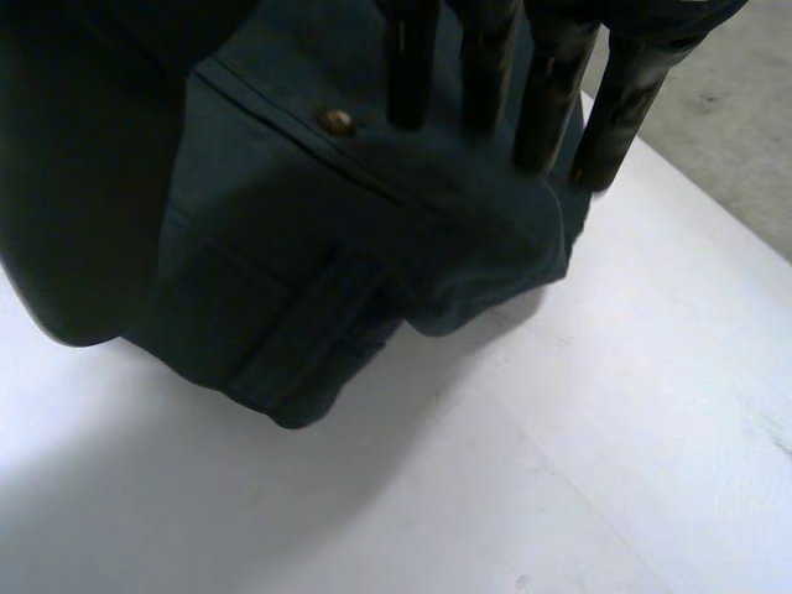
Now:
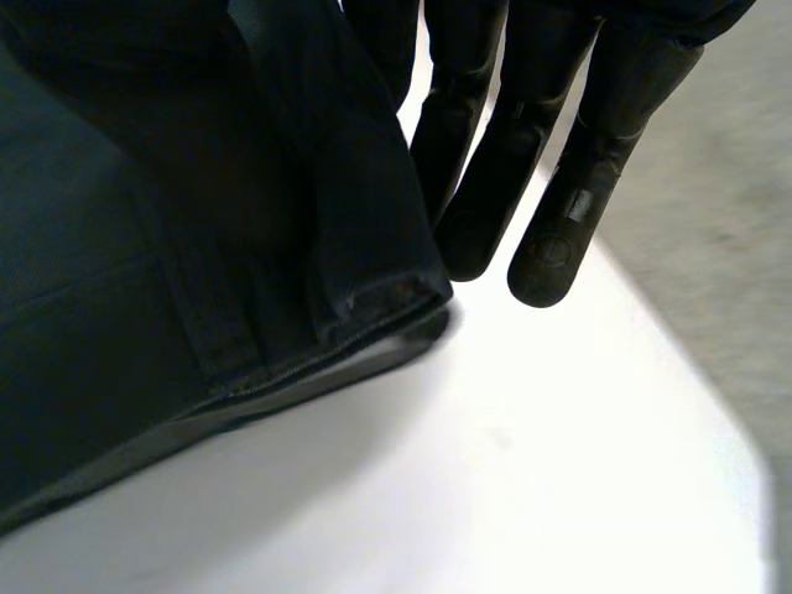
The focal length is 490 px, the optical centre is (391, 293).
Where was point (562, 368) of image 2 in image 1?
[787, 364]
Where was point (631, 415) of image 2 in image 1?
out of view
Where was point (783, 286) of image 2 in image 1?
out of view
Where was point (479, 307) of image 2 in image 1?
[701, 317]
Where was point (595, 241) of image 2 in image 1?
[737, 222]
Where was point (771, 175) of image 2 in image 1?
out of view
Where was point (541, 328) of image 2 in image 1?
[752, 326]
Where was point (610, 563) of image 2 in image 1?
out of view
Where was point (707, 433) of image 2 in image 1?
out of view
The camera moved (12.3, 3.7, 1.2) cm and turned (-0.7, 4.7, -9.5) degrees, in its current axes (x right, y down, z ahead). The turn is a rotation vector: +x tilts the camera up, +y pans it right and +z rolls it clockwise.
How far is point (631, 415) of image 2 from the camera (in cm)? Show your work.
Same point in image 1: out of view, so can't triangulate
Depth by eye ≈ 40.3 cm
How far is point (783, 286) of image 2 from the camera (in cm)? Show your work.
Same point in image 1: out of view, so can't triangulate
Depth by eye ≈ 50.4 cm
